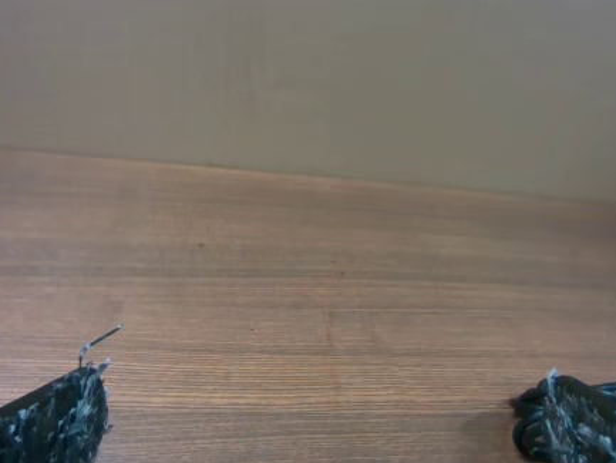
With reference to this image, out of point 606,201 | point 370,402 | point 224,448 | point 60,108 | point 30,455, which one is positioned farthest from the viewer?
point 606,201

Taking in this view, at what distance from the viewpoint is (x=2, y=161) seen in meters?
0.551

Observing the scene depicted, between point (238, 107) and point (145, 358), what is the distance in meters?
0.357

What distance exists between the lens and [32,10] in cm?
51.3

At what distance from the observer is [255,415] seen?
0.957 feet

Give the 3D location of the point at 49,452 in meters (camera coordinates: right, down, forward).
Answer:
(-0.044, 0.037, 0.079)

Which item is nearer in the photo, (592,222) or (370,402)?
(370,402)

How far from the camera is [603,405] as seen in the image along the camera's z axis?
0.075 m

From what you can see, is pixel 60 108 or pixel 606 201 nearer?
pixel 60 108

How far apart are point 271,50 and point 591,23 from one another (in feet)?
1.325

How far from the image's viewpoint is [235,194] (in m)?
0.553

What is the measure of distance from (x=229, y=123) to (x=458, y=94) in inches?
11.79

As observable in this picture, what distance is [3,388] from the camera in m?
0.289

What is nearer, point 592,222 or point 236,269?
point 236,269

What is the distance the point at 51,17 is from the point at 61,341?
380 millimetres

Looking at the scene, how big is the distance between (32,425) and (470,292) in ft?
1.368

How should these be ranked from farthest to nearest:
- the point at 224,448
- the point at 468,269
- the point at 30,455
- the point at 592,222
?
the point at 592,222 > the point at 468,269 > the point at 224,448 > the point at 30,455

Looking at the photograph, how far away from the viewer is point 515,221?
0.591 metres

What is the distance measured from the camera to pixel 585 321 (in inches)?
16.53

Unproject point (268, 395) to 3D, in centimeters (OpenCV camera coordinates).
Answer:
(-2.6, 10.8, 30.6)

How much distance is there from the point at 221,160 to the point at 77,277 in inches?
10.78

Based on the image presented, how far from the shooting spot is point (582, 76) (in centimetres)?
59.4

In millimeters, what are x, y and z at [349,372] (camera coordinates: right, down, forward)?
(30, 102, 332)
